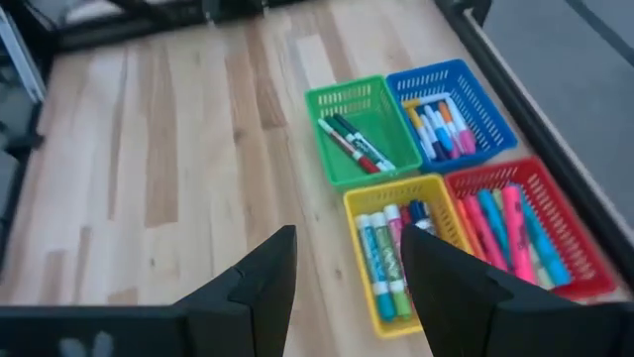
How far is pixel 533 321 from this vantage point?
49 mm

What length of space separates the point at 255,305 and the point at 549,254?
1.252ft

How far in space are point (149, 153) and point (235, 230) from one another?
0.193 m

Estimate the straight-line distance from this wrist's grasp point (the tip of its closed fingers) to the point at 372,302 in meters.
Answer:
0.231

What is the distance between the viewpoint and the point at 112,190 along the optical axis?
45.3 cm

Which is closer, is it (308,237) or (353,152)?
(308,237)

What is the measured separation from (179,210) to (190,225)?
0.095 ft

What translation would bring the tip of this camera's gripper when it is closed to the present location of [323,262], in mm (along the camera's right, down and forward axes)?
(-4, 78, 271)

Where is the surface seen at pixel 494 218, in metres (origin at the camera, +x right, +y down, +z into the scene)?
(0.204, 0.044, 0.369)

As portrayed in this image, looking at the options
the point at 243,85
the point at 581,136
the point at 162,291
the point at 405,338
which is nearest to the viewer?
the point at 405,338

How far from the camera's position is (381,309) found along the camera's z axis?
1.102 ft

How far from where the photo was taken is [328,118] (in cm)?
46.4

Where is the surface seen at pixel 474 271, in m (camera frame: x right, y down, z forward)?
(0.034, 0.020, 0.071)

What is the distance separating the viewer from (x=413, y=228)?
0.330 feet

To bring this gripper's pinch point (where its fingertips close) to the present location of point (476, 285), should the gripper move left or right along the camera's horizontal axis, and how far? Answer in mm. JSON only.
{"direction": "right", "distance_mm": 22}

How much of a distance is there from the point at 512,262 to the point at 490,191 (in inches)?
3.57

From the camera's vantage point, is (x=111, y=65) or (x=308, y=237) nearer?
(x=308, y=237)

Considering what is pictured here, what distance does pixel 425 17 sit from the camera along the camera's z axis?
0.573 m

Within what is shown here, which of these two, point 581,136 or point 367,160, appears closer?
point 367,160

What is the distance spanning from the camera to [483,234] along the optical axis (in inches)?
14.31

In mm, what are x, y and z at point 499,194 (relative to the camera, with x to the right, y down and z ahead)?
(220, 18, 387)

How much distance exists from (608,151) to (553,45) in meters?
0.675

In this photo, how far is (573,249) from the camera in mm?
330

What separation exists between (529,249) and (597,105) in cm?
163.3

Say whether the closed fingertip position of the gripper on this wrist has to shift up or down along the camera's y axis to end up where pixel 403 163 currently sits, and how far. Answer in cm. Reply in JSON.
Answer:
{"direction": "up", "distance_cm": 4.0}

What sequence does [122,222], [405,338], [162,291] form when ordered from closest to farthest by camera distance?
[405,338]
[162,291]
[122,222]

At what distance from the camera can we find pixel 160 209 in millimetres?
432
